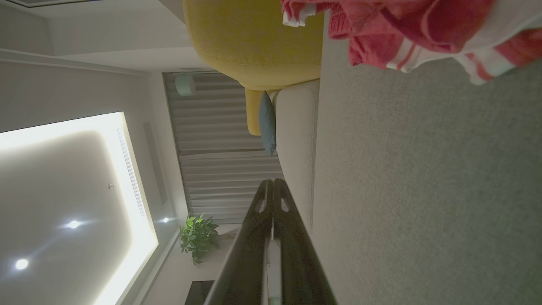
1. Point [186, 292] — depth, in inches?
117.3 in.
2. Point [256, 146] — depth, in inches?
157.2 in.
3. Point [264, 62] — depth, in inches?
20.4 in.
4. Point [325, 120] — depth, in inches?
13.8 in.
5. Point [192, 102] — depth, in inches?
144.9 in.
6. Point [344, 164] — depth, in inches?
10.6 in.
